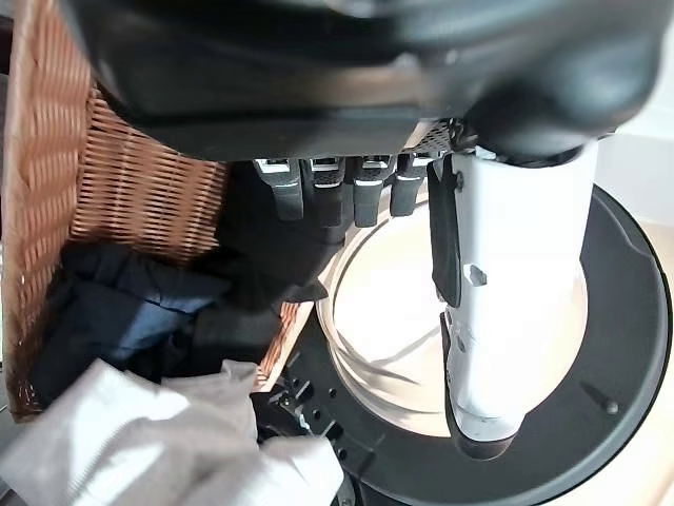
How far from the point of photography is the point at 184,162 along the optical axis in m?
0.270

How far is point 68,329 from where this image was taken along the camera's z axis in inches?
9.45

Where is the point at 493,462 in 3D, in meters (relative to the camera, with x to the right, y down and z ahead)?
(0.107, 0.156, 0.247)

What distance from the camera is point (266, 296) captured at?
11.95 inches

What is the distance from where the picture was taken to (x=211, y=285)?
29.7cm

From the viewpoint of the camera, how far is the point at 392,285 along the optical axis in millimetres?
416

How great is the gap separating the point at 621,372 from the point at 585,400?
31mm

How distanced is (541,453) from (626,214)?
199 mm

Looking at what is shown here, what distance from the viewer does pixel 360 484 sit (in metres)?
0.284

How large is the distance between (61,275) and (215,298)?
0.357 feet

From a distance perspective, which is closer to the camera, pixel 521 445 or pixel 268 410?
pixel 521 445

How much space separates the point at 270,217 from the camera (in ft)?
0.842

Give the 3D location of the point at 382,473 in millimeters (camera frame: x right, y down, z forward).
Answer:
(30, 184, 278)

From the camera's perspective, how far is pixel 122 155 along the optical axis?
0.812 ft

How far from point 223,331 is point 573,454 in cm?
27.8

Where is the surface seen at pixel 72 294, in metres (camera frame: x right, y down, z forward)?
(-0.197, 0.034, 0.246)

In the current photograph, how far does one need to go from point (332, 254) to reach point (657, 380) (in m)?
0.240

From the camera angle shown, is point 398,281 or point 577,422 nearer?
point 577,422

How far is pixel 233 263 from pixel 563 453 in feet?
0.949

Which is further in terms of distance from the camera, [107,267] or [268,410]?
[268,410]

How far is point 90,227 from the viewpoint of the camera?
26.2cm
